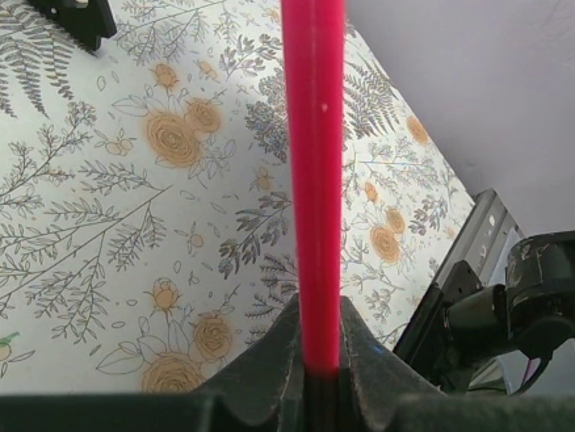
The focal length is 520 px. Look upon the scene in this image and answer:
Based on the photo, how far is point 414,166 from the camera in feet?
1.94

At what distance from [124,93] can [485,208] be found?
0.49 metres

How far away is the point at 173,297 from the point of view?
311mm

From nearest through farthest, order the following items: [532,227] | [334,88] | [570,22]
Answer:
[334,88]
[570,22]
[532,227]

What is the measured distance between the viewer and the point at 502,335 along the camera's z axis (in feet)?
1.41

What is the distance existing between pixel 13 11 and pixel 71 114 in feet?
0.24

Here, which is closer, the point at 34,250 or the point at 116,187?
the point at 34,250

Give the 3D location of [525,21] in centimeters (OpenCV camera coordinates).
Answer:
(28.0, -22.8, 59.3)

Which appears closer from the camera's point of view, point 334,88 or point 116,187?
point 334,88

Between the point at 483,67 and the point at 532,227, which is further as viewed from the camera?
the point at 532,227

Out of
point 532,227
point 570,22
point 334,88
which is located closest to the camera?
point 334,88

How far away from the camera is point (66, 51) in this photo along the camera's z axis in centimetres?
34.3

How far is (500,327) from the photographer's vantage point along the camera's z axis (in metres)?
0.43

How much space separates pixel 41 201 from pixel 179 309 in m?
0.10

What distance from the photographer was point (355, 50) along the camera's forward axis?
0.62 metres

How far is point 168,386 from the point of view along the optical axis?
28.3cm

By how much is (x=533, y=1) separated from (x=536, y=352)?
1.334ft

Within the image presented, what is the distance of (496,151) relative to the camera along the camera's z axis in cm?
67.6

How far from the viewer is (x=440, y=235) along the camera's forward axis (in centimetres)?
56.0

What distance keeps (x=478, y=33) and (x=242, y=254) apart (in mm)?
450

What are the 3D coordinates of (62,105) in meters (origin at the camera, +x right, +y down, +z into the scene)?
(-0.135, -0.066, 0.323)

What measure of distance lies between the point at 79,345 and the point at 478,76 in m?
0.57

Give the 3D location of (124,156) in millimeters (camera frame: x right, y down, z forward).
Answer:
(-102, -37, 336)
